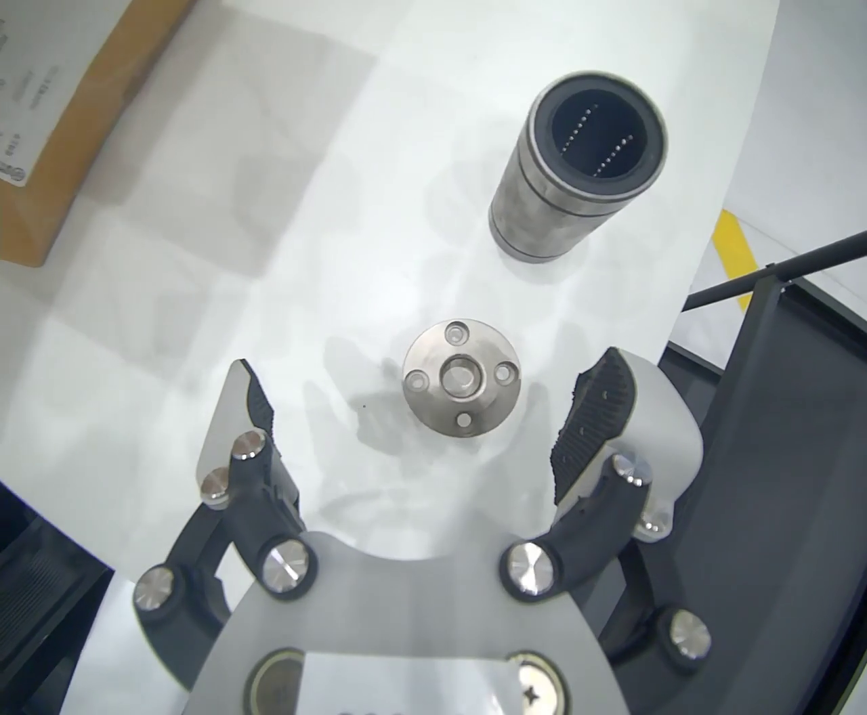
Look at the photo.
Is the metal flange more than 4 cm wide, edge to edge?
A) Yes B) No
A)
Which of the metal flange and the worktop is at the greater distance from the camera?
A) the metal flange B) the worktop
B)
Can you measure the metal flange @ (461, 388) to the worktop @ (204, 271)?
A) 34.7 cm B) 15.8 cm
B)
